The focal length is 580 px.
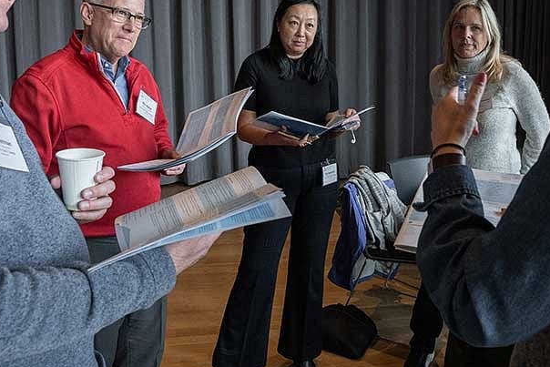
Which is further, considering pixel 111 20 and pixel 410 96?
pixel 410 96

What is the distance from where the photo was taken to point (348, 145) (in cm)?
555

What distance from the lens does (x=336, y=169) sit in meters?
2.47

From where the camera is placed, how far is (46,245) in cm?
96

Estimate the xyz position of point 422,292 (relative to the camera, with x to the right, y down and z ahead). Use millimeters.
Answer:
(663, 483, 2614)

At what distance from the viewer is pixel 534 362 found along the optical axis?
841mm

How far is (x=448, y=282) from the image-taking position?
31.0 inches

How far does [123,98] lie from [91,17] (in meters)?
0.29

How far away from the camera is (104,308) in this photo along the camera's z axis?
0.90m

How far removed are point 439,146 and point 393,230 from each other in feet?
5.94

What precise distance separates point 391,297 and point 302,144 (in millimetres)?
1456

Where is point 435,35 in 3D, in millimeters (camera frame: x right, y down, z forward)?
(1554, -1422, 5356)

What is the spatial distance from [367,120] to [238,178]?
4503 millimetres

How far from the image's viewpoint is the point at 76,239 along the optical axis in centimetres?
104

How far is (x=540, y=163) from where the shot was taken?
704mm

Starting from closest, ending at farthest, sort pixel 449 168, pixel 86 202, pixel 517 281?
pixel 517 281 → pixel 449 168 → pixel 86 202

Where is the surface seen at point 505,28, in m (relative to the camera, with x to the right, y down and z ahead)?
(2.11, -1.41, 5.01)

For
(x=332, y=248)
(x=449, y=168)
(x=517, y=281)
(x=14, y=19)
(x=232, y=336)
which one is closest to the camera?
(x=517, y=281)

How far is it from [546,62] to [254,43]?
101 inches

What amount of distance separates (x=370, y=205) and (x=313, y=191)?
459 mm

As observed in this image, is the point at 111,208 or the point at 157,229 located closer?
the point at 157,229

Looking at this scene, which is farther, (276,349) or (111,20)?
(276,349)

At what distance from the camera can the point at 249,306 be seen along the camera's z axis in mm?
2429
